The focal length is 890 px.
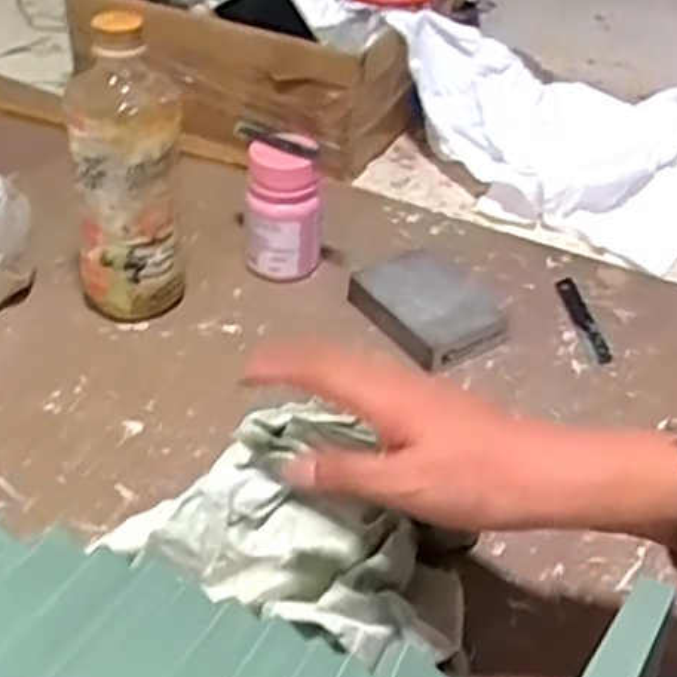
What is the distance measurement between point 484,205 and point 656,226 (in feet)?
0.505

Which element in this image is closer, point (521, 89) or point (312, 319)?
point (312, 319)

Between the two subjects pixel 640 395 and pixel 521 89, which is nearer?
pixel 640 395

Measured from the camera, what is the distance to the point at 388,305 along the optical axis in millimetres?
644

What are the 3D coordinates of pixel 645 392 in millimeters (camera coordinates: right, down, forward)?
(210, 37, 617)

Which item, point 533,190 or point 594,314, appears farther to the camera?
point 533,190

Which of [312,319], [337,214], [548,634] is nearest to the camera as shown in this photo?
[548,634]

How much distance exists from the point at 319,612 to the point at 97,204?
0.316 metres

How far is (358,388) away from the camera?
39.6cm

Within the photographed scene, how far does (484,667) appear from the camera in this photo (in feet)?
1.504

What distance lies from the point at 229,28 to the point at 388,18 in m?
0.151

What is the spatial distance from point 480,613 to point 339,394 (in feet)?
0.529

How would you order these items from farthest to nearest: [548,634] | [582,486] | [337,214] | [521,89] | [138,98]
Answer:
[521,89]
[337,214]
[138,98]
[548,634]
[582,486]

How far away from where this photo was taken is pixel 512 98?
84.2cm

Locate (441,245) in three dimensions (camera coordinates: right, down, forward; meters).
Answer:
(0.085, -0.077, 0.742)

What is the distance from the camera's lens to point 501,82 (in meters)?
0.836

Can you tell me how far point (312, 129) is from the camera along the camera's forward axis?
2.744 ft

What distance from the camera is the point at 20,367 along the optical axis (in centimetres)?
60.6

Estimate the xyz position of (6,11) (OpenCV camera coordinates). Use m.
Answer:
(-0.431, -0.425, 1.150)

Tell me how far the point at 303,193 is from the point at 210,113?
259 millimetres

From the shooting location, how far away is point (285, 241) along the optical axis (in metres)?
0.672

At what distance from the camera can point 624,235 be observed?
2.603 ft

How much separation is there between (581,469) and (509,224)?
0.476 m
